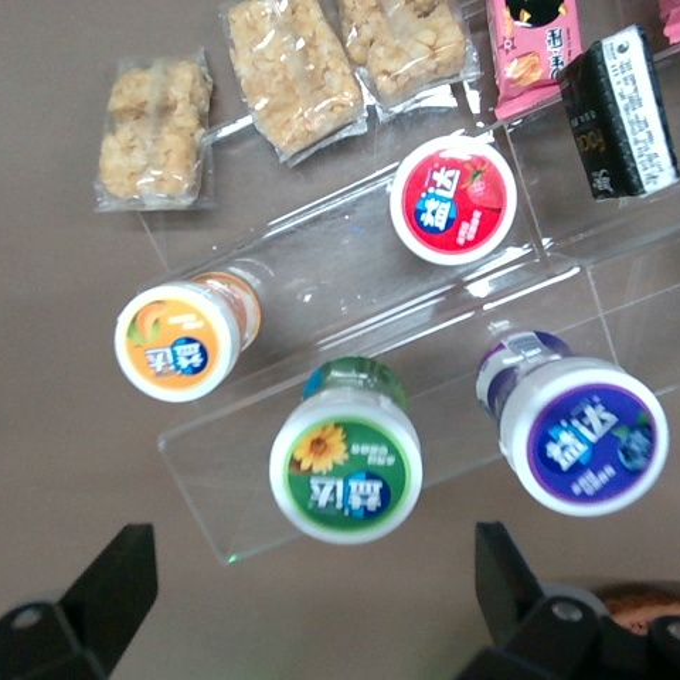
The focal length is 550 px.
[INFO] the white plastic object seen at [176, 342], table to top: 6.8 inches.
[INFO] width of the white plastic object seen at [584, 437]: 2.0 inches.
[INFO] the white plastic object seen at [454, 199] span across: 2.1 inches.
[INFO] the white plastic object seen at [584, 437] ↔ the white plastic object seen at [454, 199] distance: 4.4 inches.
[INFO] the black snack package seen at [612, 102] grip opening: 1.8 inches.
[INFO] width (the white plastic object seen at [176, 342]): 2.1 inches.
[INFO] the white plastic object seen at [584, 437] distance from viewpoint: 7.4 inches.
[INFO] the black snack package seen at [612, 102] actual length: 2.9 inches.
